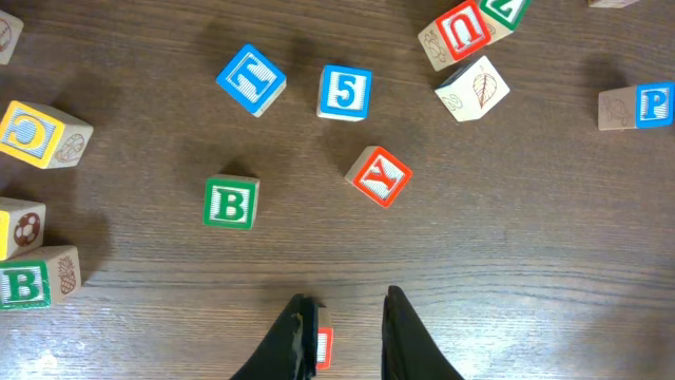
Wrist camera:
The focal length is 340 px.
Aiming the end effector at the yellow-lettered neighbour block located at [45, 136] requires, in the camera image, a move up.
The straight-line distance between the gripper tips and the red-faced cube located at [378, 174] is 138 mm.
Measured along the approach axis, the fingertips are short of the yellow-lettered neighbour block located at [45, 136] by 117 mm.
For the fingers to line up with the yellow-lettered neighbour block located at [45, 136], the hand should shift 167 mm to the left.
